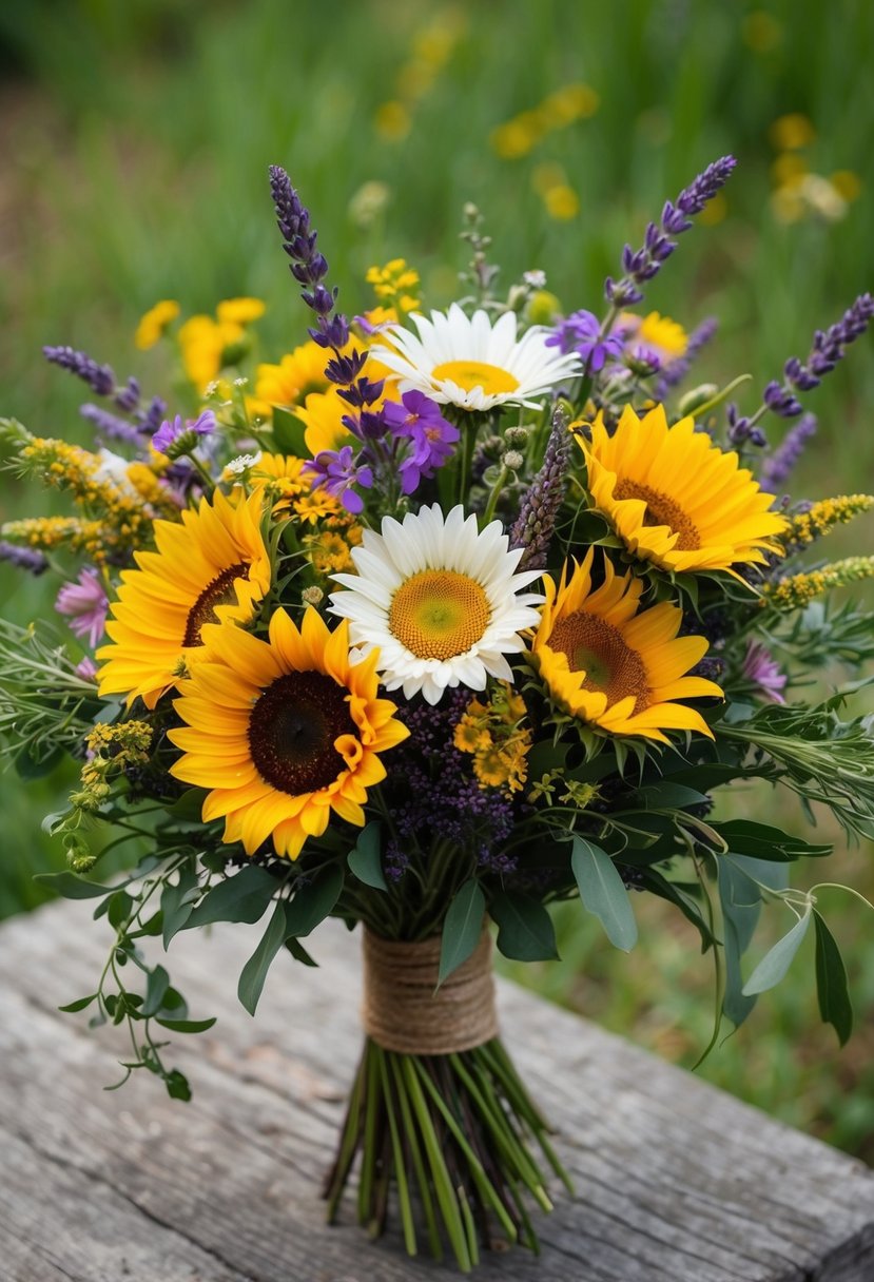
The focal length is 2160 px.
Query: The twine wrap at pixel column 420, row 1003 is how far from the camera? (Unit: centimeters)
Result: 105.1 centimeters
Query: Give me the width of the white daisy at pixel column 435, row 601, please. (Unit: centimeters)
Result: 8.5 centimeters
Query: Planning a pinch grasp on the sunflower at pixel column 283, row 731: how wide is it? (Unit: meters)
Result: 0.103 meters
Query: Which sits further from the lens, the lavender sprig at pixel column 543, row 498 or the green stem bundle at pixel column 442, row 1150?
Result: the green stem bundle
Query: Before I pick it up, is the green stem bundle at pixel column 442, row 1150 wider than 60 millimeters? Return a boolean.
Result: true
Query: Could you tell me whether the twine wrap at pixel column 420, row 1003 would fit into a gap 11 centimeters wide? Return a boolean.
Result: true
